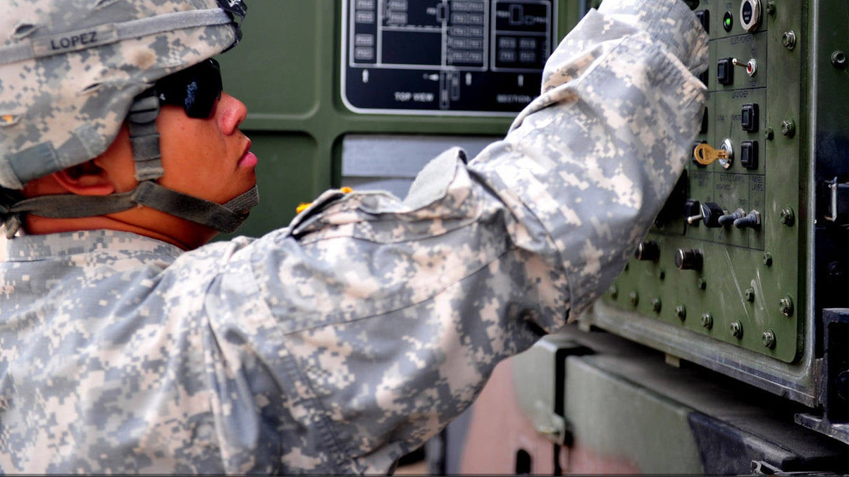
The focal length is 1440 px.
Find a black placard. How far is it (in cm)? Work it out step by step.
Position in the image: (446, 29)
Edges: (344, 36), (556, 21)
Apparent size = √((556 - 344)² + (36 - 21)²) = 213 px
Physical size ≈ 29.1 cm
Distance = focal length · physical size / apparent size = 1440 · 29.1 / 213 = 196.7 cm
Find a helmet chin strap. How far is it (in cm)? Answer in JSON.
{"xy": [130, 197], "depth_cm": 119.3}
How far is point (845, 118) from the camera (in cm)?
135.1
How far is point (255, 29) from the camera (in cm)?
192.6
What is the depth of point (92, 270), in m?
1.170
